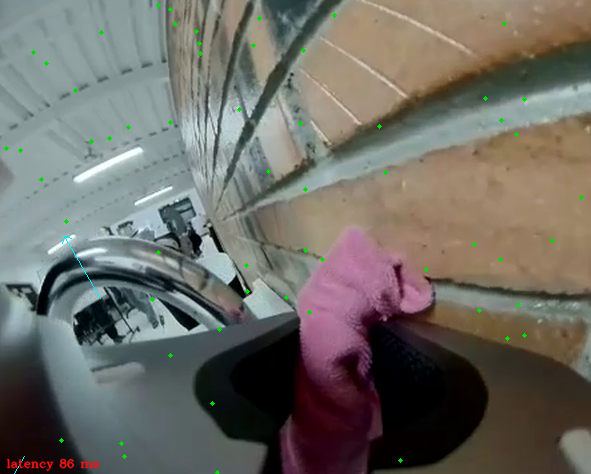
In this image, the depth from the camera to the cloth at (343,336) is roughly 8 cm.
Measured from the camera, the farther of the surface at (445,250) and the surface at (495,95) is the surface at (445,250).
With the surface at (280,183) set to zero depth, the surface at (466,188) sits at -11 cm.
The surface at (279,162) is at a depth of 14 cm.
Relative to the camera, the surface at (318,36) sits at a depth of 6 cm.
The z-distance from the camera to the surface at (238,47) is 12 cm.
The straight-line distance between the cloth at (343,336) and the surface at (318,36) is 12 cm.
